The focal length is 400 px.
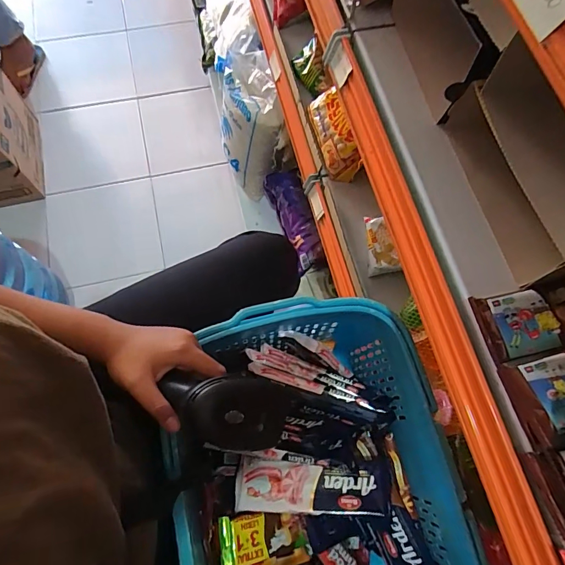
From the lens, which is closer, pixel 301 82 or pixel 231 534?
pixel 231 534

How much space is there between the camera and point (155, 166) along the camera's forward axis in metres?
1.486

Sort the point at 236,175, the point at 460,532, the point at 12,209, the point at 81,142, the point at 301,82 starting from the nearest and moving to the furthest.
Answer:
the point at 460,532 → the point at 301,82 → the point at 236,175 → the point at 12,209 → the point at 81,142

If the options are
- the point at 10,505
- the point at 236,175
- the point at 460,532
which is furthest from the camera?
the point at 236,175

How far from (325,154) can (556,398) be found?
0.472 m

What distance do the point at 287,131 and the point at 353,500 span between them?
0.702m

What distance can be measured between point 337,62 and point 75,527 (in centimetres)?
45.2

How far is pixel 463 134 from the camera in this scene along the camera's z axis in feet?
1.158

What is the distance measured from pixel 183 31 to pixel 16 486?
5.705 ft

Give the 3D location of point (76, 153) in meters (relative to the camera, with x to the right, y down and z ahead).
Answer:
(-0.732, -0.457, 1.426)

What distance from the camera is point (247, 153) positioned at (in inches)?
38.33

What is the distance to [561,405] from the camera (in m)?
0.257

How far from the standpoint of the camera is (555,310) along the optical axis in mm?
295

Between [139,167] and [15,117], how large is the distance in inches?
17.18

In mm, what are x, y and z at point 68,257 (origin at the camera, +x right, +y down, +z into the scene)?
(-970, -114, 1825)

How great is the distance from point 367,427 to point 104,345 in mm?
320

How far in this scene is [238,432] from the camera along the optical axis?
0.347 metres

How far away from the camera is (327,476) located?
46.6 centimetres

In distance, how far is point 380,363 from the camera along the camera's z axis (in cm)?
51.3

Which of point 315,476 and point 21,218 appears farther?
point 21,218

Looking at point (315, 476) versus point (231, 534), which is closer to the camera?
point (231, 534)

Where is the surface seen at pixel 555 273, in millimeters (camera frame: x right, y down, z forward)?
(205, -6, 302)

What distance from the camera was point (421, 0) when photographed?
383 mm
